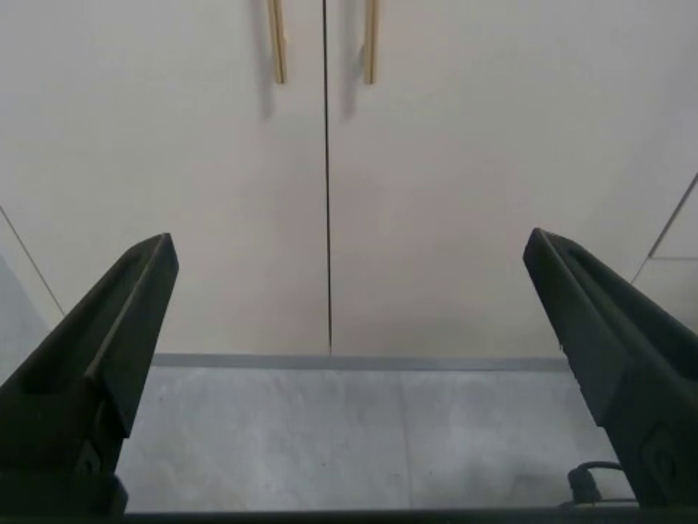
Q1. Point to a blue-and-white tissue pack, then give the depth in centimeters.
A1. No blue-and-white tissue pack in view, so I can't say.

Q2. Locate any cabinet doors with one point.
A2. column 327, row 160

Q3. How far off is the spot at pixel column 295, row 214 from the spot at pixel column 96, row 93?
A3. 22.9 centimeters

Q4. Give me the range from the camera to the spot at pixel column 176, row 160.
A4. 48.1 centimeters

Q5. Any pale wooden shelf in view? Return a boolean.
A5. false

